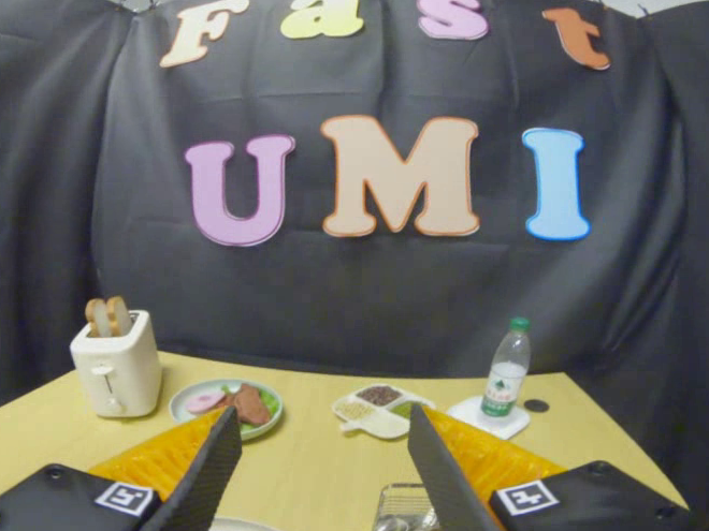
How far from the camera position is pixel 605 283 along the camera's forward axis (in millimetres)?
681

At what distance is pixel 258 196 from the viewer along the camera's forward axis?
778 millimetres

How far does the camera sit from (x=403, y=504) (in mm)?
303

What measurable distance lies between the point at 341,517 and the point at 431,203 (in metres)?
0.675

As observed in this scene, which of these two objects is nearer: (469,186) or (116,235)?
(469,186)

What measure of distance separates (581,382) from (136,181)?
130.4 centimetres

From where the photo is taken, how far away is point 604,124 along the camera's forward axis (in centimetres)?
62.8

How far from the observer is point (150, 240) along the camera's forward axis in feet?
2.754

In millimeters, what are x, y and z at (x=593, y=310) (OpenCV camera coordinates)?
(576, 119, 698)

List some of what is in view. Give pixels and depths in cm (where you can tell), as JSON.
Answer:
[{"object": "water bottle", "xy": [507, 374]}, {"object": "wire cutlery holder", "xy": [404, 529]}, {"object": "cream toaster", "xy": [118, 370], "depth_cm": 47.7}, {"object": "wooden tabletop", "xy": [306, 485], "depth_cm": 39.5}, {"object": "white divided dish", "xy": [379, 410], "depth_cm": 58.1}, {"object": "white coaster", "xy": [475, 417]}]

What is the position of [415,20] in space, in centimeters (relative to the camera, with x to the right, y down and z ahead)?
(16.1, -69.1, 65.3)

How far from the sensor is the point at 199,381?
2.171ft

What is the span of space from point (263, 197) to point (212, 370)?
469 mm

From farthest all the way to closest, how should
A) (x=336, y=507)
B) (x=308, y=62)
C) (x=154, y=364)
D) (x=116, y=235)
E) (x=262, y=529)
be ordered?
1. (x=116, y=235)
2. (x=308, y=62)
3. (x=154, y=364)
4. (x=336, y=507)
5. (x=262, y=529)

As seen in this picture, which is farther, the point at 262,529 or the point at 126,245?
the point at 126,245

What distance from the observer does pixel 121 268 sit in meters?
0.870

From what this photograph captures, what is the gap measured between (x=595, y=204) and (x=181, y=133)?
104.0 cm

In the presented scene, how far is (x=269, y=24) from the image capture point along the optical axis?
0.696 metres
